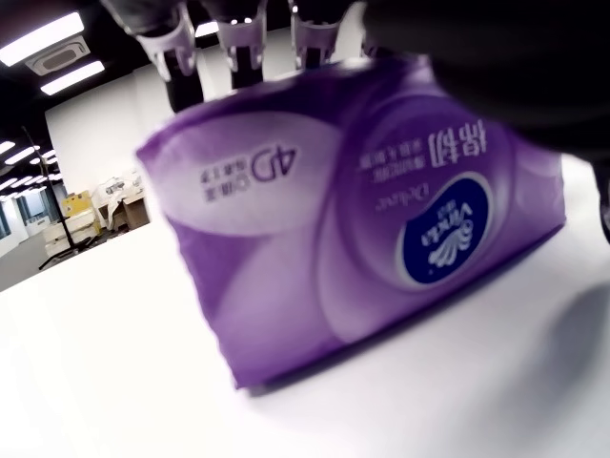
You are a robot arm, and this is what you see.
Does point (309, 75) lie beyond 4 centimeters of the camera?
Answer: yes
